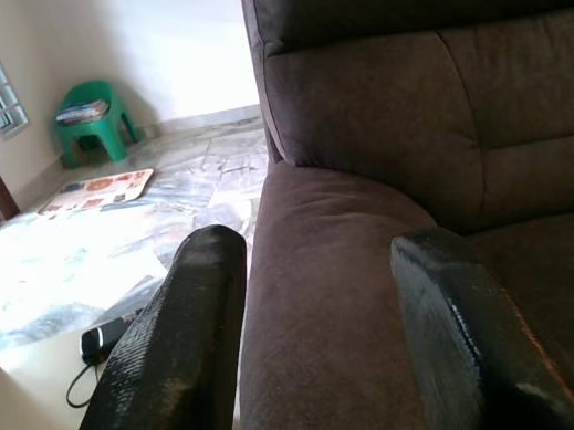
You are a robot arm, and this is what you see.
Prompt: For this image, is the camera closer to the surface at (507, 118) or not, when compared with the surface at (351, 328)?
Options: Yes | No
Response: No

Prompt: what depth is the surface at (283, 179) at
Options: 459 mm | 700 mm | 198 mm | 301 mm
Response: 700 mm

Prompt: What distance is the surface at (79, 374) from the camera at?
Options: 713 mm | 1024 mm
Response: 713 mm

